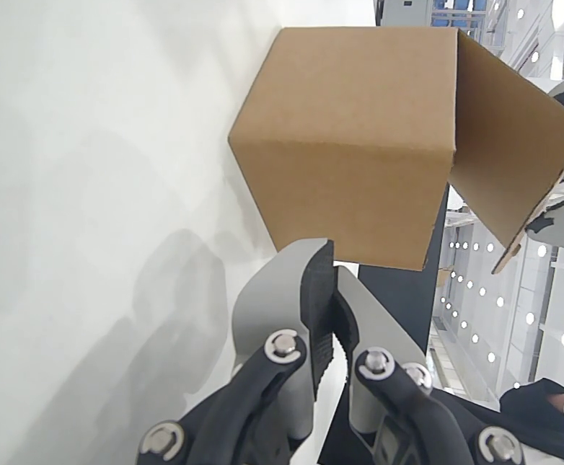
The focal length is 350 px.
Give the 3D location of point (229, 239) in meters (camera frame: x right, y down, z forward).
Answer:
(-0.020, 0.003, 0.141)

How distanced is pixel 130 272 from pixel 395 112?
0.337 feet

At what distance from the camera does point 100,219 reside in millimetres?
81

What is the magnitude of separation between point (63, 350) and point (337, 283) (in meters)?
0.07

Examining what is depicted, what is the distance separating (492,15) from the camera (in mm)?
5489

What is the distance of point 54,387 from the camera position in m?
0.07

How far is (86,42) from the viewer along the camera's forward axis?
0.249ft

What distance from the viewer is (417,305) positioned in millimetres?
1094

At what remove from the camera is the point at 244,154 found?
13.9cm

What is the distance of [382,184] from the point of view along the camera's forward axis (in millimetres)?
133

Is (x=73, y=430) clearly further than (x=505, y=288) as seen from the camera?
No

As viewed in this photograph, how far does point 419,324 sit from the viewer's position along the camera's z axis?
1092mm

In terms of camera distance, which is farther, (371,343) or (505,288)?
(505,288)

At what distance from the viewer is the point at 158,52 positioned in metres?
0.10

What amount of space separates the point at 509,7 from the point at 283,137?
748.8cm

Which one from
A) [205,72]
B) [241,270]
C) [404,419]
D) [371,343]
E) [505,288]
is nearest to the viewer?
[404,419]

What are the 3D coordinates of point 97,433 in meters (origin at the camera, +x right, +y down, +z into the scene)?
(-0.043, 0.046, 0.079)

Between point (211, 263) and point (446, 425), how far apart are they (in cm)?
9.3

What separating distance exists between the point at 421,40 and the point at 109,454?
7.31 inches

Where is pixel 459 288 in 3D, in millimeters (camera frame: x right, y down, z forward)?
(2980, 916, 5433)

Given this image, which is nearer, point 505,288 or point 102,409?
point 102,409

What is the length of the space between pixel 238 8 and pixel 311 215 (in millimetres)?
84

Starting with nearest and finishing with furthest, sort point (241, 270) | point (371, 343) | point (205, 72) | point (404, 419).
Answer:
point (404, 419) < point (371, 343) < point (205, 72) < point (241, 270)
